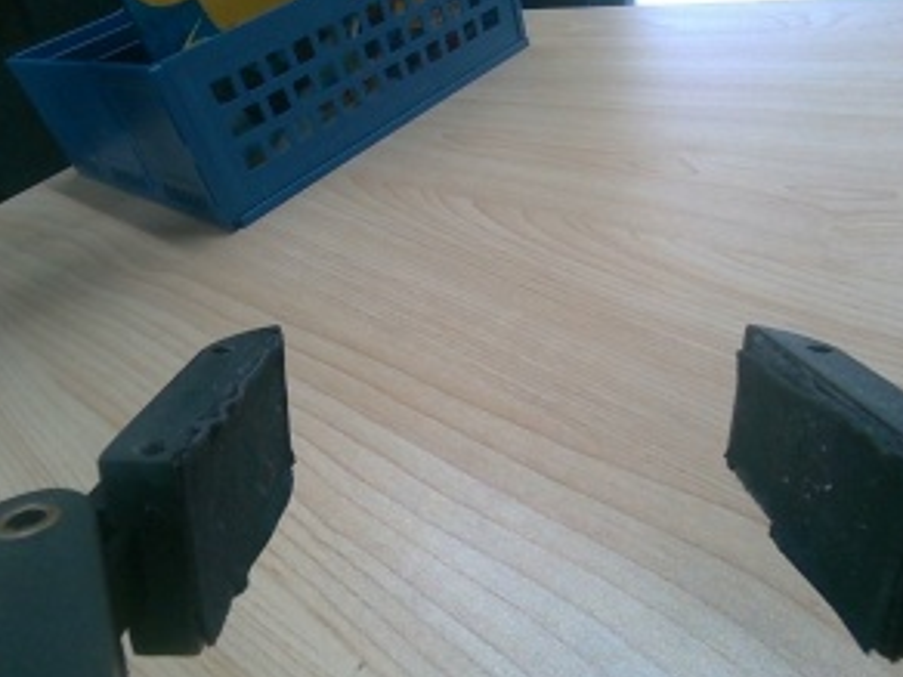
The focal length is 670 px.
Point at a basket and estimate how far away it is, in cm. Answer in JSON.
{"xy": [310, 100], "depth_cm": 36.9}
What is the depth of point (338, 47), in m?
0.372
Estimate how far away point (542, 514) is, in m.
0.174
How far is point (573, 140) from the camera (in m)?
0.341
